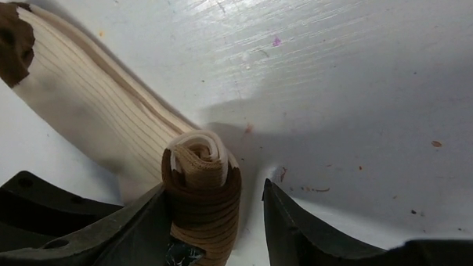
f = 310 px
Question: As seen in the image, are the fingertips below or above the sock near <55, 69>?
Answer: below

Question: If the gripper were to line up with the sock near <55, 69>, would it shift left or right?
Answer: left

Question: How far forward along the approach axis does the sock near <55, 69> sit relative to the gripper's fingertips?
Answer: 6.8 centimeters

